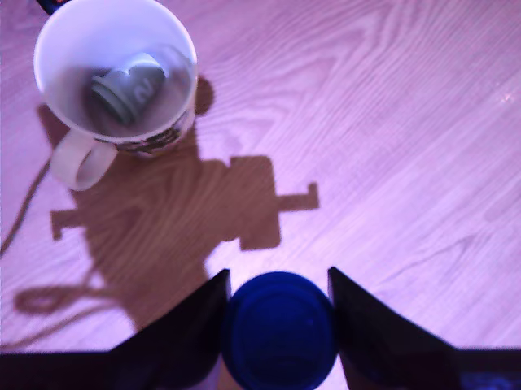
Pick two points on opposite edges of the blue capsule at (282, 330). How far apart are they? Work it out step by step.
True size ≈ 3.1 cm
Edge pixels: (221, 330), (334, 330)
Size in the image = 334 - 221 = 113 px
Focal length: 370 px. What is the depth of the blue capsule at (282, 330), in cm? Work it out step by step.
Depth = focal length * true size / size in the image = 370 * 3.1 / 113 = 10.2 cm
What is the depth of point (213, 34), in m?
0.283
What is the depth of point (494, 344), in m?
0.294
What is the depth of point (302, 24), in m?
0.294
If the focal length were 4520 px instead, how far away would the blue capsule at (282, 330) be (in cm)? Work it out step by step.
Depth = focal length * true size / size in the image = 4520 * 3.1 / 113 = 124.0 cm
